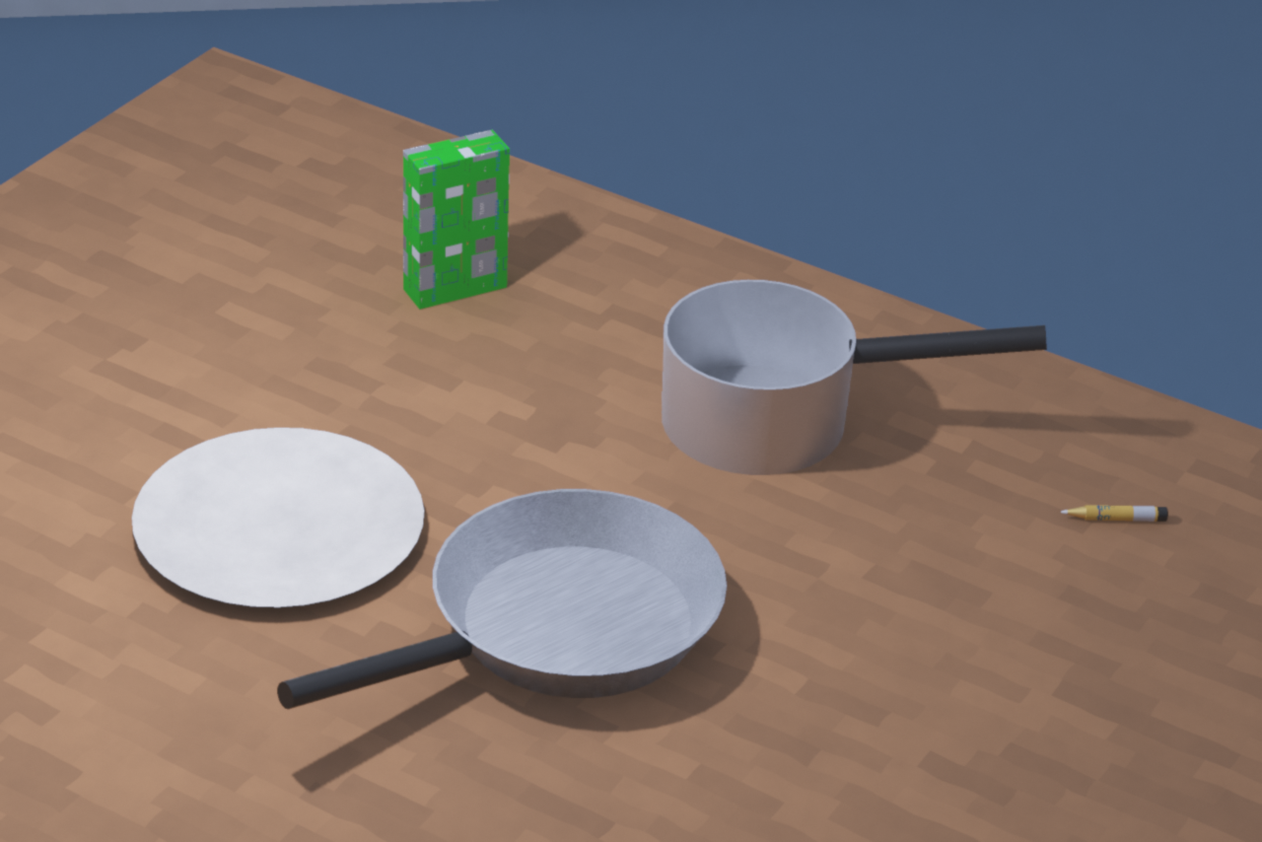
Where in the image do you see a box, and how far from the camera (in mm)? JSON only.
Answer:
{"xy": [455, 219], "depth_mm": 2864}

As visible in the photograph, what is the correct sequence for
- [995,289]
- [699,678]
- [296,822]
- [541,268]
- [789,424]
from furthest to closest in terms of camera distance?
[995,289] > [541,268] > [789,424] > [699,678] > [296,822]

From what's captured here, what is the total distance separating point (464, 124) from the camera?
465.6 cm

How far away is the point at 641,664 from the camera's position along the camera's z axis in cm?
250.1

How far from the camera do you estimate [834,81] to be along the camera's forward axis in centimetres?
480.7

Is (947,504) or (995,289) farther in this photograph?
(995,289)

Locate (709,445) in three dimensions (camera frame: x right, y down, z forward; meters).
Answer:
(0.069, 0.021, 2.712)

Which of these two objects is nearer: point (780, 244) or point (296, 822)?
point (296, 822)

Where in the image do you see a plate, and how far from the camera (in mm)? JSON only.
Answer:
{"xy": [278, 517], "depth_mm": 2636}

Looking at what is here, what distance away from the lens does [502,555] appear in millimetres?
2597

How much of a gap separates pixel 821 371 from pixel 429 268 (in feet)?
1.249

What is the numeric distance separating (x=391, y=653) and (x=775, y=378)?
1.860 feet

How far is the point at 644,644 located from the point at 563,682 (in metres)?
0.105

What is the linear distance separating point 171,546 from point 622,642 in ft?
1.282

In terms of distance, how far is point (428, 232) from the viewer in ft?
9.372

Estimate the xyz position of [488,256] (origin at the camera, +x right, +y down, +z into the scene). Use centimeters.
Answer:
(-13.4, -15.4, 290.7)

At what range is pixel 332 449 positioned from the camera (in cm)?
270.2

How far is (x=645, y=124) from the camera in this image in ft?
15.345

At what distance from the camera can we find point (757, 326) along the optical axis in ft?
9.257
